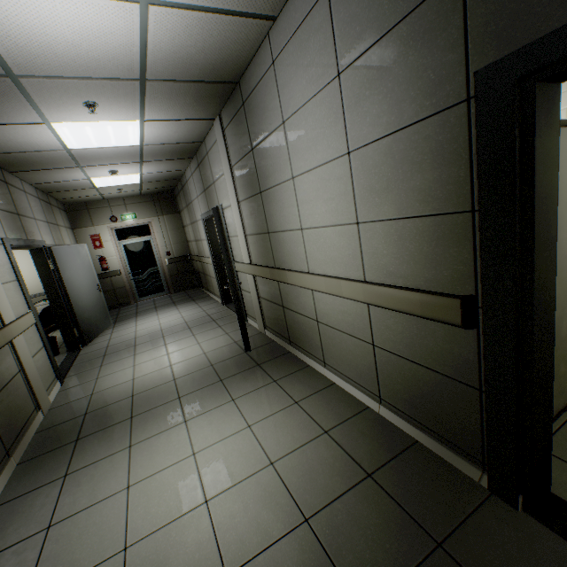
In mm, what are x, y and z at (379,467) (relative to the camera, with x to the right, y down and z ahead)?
(658, 1258, 1940)

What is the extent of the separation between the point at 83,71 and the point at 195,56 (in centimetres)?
96

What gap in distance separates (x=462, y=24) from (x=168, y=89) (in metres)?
2.85

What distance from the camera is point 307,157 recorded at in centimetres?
241

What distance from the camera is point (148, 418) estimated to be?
117 inches

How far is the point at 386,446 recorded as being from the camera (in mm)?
2096

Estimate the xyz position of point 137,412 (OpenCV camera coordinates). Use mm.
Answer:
(-1608, 1423, 3129)

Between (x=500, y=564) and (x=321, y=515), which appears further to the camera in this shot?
(x=321, y=515)

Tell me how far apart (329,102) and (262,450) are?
2687 millimetres

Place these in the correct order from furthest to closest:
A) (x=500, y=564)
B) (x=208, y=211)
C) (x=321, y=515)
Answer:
1. (x=208, y=211)
2. (x=321, y=515)
3. (x=500, y=564)

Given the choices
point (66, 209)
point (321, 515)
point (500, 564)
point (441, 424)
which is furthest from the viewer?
point (66, 209)

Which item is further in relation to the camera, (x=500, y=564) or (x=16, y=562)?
(x=16, y=562)

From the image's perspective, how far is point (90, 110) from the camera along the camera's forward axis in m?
3.13

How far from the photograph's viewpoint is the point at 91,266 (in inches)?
262

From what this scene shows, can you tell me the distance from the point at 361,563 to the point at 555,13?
96.3 inches

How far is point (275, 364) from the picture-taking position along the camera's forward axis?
3.60 m

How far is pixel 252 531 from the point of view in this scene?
1.69 meters

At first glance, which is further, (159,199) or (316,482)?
(159,199)

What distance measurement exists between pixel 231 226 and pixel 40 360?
128 inches

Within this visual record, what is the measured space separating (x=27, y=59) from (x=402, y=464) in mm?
4072

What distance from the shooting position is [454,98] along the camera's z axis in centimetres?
130

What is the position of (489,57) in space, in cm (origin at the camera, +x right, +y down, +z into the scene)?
(84, -92, 115)

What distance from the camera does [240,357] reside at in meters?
3.98
